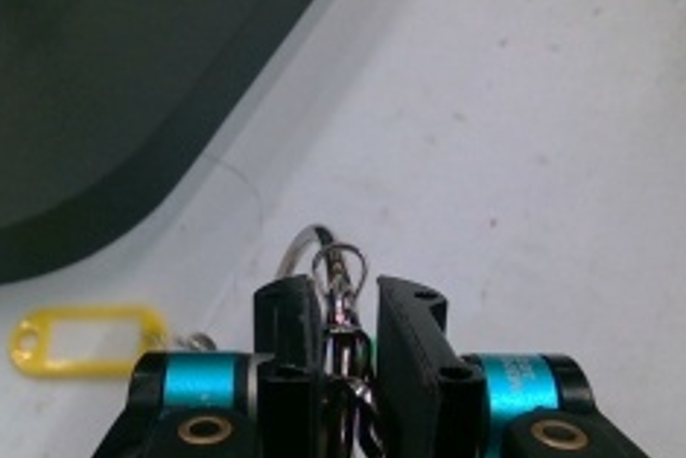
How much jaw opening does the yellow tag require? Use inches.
0.8 inches.
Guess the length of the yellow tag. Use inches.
1.9 inches.
